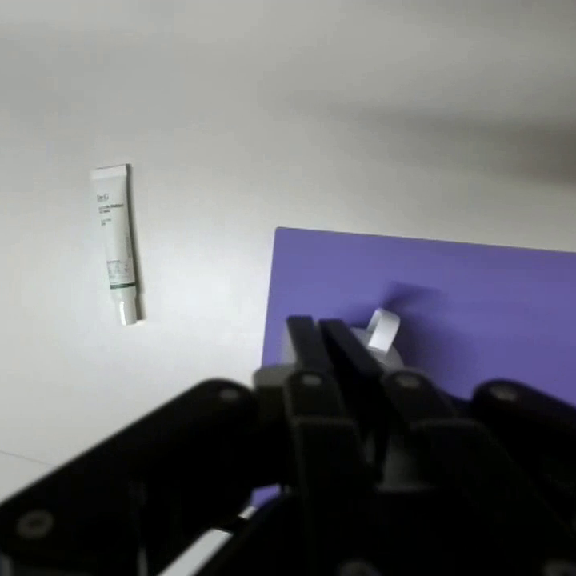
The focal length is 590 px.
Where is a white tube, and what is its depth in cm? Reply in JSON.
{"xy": [110, 178], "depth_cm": 52.9}
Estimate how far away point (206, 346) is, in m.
0.535
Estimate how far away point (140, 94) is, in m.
0.514
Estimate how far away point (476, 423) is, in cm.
10.5
